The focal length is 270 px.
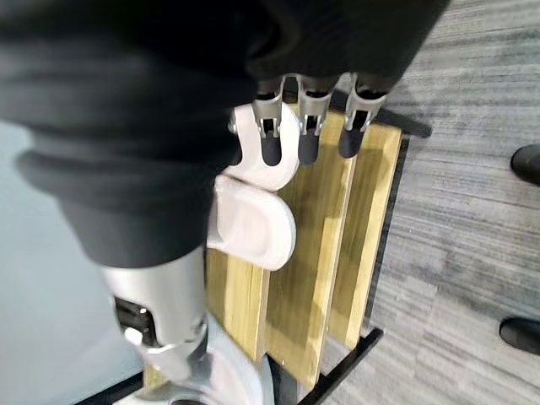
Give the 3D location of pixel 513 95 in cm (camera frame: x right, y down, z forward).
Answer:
(48.5, -23.0, 49.1)

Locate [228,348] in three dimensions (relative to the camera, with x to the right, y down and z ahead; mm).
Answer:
(-43, 202, 413)

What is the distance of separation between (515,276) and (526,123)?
11.54 inches

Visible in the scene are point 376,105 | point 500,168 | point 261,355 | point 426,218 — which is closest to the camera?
point 376,105

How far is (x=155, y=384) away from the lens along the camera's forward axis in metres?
0.508

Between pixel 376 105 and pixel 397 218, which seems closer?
pixel 376 105

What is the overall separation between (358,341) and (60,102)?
785 mm

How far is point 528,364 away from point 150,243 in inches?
30.82

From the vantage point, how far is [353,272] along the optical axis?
65.8 centimetres

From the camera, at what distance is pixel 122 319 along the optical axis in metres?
0.063

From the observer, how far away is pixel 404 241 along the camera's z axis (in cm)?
66.5

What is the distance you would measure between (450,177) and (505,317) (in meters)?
0.307

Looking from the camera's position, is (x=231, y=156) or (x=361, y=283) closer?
(x=231, y=156)

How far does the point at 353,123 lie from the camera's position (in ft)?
0.484

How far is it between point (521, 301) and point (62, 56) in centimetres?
75.3

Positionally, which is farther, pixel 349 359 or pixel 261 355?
pixel 349 359

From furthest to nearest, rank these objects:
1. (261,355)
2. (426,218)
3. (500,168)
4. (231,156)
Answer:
1. (426,218)
2. (500,168)
3. (261,355)
4. (231,156)

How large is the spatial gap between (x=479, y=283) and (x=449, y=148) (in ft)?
0.970

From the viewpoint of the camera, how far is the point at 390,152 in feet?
1.881

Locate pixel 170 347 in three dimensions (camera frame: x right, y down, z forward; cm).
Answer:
(-2.2, 3.3, 6.8)

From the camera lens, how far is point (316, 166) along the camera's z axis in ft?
1.586

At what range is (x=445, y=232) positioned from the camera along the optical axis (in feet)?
1.962

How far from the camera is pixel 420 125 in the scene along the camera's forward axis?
0.546 m
